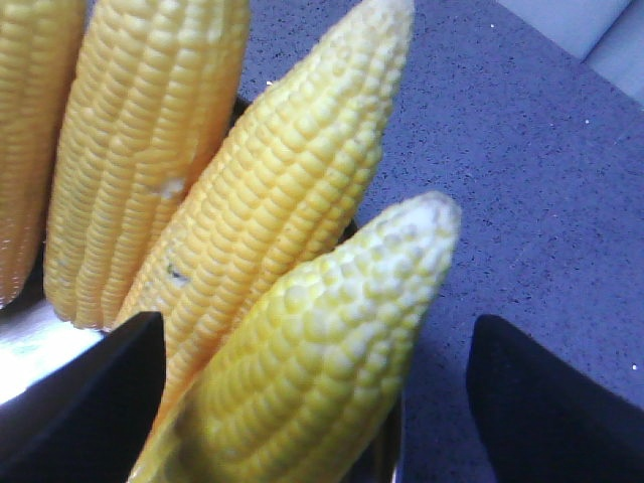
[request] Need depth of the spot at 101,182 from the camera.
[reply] 0.147 metres or so.
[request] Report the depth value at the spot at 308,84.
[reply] About 0.123 metres.
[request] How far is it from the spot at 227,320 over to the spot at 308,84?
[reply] About 0.068 metres apart.
